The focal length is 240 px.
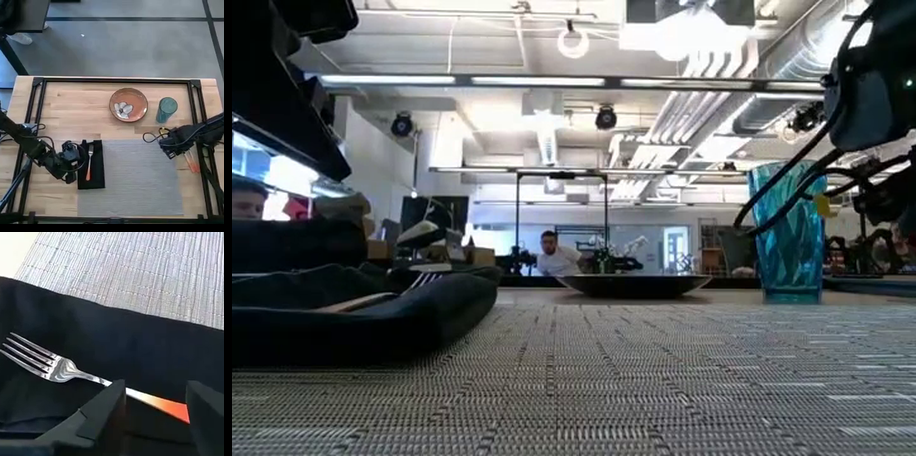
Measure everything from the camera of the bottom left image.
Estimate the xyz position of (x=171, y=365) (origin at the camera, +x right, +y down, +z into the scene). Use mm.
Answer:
(50, 18, 196)

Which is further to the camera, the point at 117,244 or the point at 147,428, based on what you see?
the point at 117,244

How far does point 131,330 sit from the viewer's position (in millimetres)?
206

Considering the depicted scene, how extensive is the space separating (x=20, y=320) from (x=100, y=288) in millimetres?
79

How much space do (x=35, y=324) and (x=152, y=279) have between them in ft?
0.394

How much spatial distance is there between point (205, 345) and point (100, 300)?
4.07 inches

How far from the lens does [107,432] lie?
0.222 ft

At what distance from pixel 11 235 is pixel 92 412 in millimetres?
249

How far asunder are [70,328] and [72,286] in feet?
0.161

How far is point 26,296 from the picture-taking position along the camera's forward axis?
0.685 ft

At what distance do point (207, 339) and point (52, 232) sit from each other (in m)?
0.195

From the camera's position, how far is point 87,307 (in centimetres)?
21.3

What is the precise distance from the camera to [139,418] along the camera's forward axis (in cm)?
17.6

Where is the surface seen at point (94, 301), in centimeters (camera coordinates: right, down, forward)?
(-1.5, -4.0, 22.7)

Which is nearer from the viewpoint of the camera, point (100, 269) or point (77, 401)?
point (77, 401)

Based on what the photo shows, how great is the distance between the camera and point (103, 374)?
0.194 metres

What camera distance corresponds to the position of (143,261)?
250 mm

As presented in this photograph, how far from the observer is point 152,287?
0.236m

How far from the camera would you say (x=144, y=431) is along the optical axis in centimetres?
17.2

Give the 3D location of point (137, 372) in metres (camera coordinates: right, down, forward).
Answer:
(0.021, 0.024, 0.194)

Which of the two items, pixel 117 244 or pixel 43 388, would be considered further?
pixel 117 244
